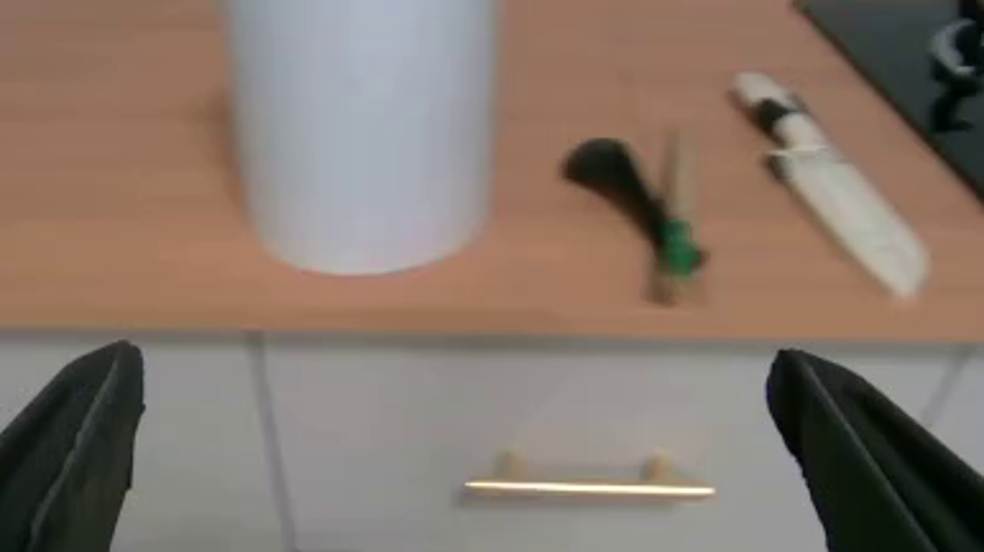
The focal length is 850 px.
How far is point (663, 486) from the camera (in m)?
0.56
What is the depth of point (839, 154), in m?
0.54
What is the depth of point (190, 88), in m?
0.61
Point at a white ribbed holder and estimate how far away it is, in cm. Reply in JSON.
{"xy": [361, 8], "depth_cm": 38.4}
